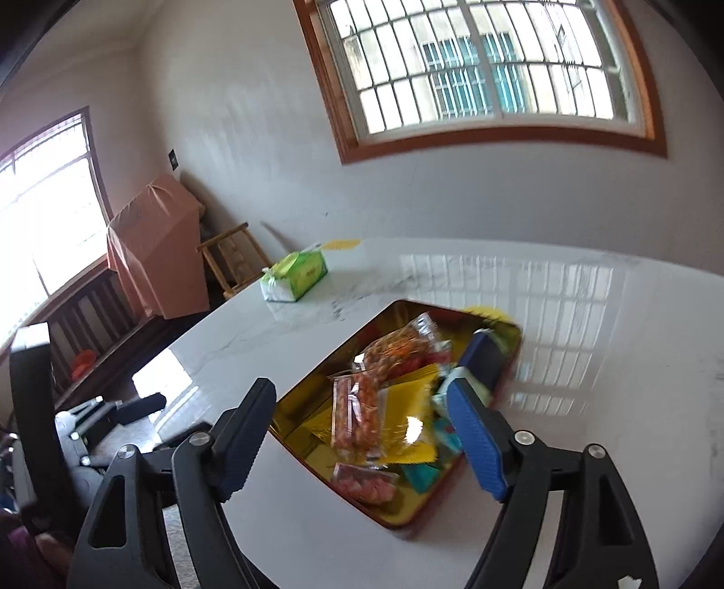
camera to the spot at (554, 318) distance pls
32.3 cm
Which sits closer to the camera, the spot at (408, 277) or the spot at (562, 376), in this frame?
the spot at (562, 376)
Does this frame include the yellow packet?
yes
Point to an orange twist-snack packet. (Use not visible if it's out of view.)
(357, 417)
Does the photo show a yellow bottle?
no
